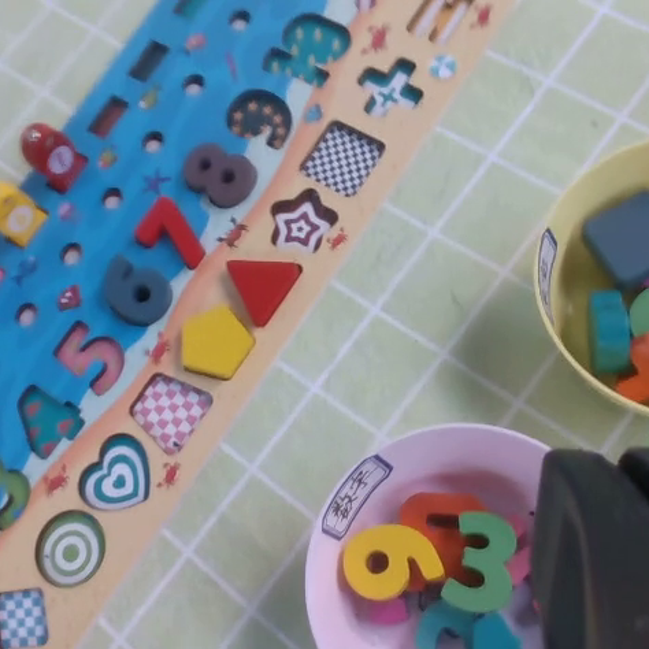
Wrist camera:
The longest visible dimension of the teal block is 3.4 cm.
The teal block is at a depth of 33.7 cm.
